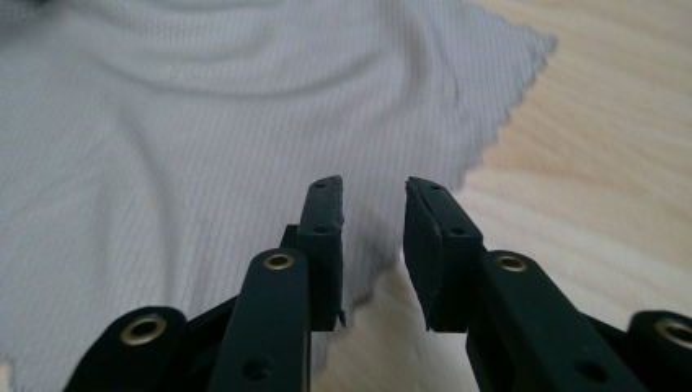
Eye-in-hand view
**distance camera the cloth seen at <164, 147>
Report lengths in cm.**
~14.4 centimetres.

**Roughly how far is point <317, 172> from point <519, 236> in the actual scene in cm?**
~7.7 centimetres.

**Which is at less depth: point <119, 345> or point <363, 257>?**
Point <119, 345>.

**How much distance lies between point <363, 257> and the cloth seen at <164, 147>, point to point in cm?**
~9.3 centimetres.

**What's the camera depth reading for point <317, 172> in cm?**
~13.8 centimetres.

